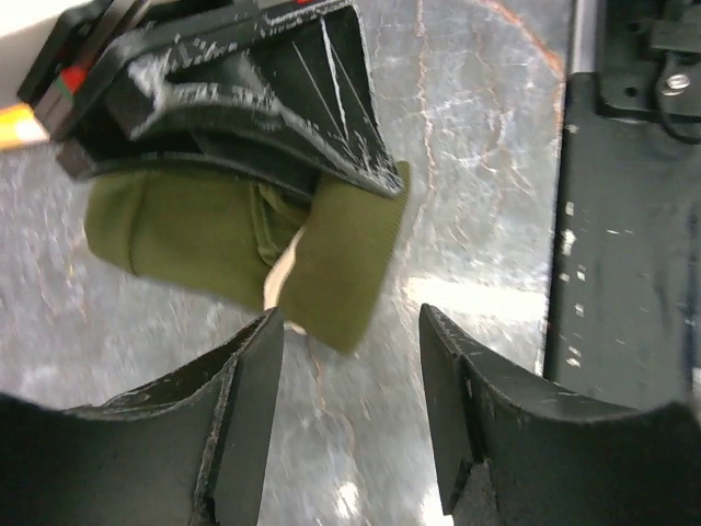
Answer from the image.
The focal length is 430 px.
How much left-right adjustment before the fingers are lined up with the olive cloth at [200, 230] in centimetres?
Answer: left by 7.9
What is the projected distance from the fingertips to the olive cloth along the approach direction in centimetres? Just the number.
Answer: 7.5
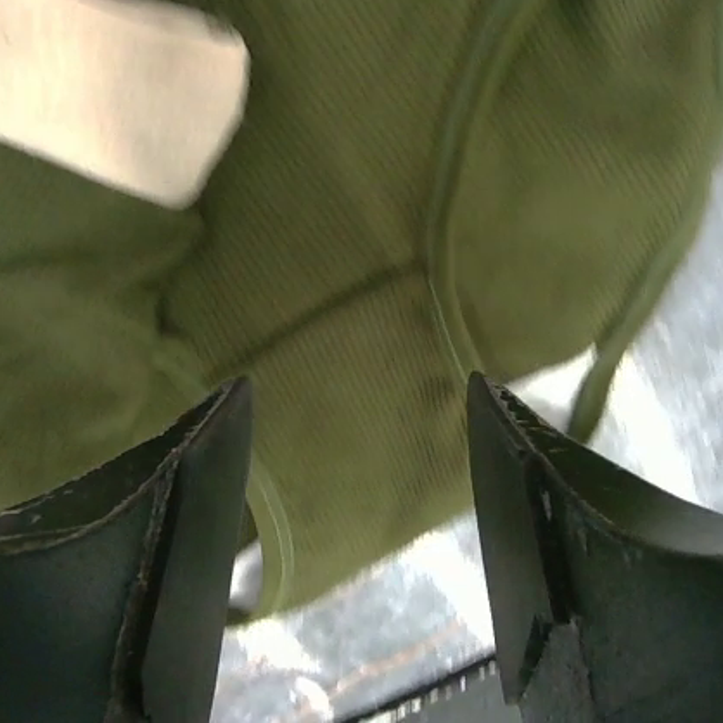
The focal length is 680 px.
How much left-right adjustment before the fingers are lined up with the dark olive-green underwear in centimetres?
Answer: right by 2.3
What is the projected distance from the fingertips to the dark olive-green underwear along the approach direction in centimetres? Just the number.
Answer: 4.4
